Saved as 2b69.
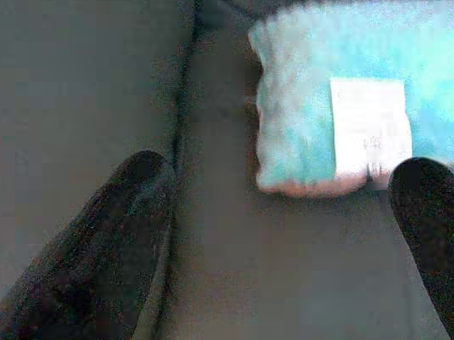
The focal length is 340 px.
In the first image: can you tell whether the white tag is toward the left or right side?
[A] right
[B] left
A

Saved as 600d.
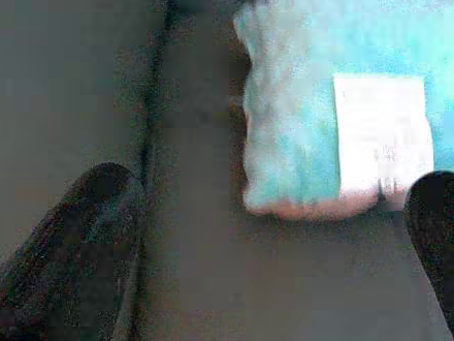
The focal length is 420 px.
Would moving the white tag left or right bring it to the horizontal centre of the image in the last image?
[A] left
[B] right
A

